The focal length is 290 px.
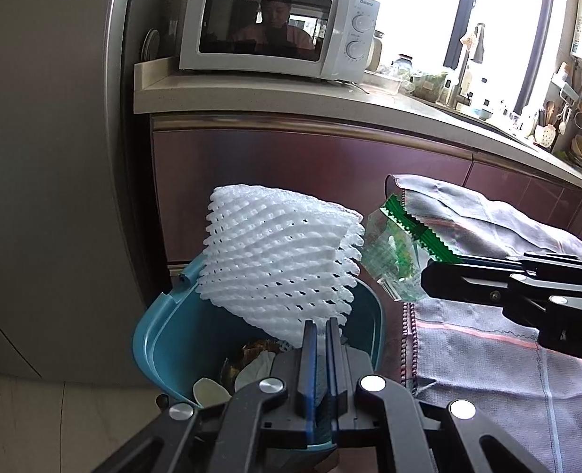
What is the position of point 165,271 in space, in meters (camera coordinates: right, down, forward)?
(-0.306, 0.081, 0.656)

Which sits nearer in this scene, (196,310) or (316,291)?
(316,291)

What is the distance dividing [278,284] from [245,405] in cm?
7.3

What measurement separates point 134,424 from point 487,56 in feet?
7.331

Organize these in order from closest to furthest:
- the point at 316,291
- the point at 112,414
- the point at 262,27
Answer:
1. the point at 316,291
2. the point at 262,27
3. the point at 112,414

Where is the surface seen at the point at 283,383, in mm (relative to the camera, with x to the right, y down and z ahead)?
(-3, 44, 80)

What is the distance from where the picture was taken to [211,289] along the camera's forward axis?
159mm

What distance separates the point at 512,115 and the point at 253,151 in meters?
1.719

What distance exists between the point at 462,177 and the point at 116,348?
3.221ft

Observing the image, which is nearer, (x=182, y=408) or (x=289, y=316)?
(x=182, y=408)

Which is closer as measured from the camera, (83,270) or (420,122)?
(83,270)

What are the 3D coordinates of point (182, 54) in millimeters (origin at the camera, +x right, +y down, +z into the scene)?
(-251, -407, 528)

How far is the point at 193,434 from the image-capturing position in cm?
6.1

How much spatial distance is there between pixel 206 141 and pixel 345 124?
0.828 feet

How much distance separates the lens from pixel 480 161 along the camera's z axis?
62.5cm

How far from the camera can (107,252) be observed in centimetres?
44.6

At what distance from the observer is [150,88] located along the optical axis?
1.299 feet

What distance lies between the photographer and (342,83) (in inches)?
28.15

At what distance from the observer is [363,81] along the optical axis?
27.58 inches

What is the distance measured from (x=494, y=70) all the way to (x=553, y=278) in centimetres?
177.1

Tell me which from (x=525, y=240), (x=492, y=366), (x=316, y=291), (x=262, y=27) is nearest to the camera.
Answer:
(x=316, y=291)

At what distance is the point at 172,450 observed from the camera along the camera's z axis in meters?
0.052

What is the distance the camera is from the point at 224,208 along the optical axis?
175mm
